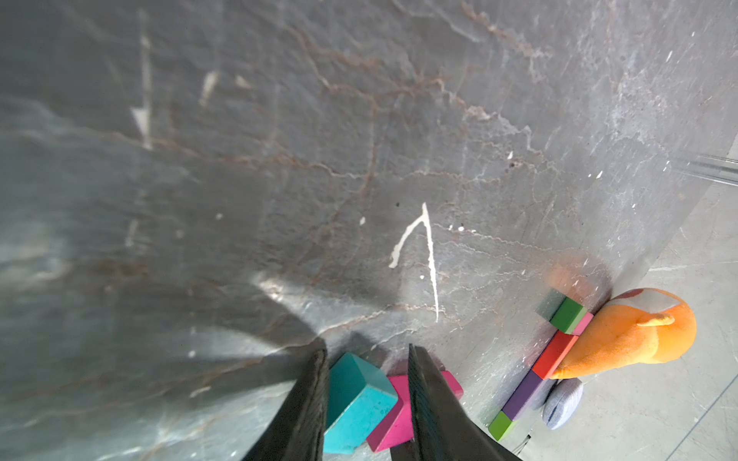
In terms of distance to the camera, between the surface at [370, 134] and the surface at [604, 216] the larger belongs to the surface at [604, 216].
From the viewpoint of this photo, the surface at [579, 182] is 15.2 centimeters away.
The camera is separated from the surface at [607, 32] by 10.3 centimeters.
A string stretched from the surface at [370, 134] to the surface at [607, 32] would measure 11.4 centimeters.
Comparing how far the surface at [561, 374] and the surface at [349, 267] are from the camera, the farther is the surface at [561, 374].
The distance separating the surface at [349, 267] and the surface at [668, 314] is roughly 48.4 centimeters.
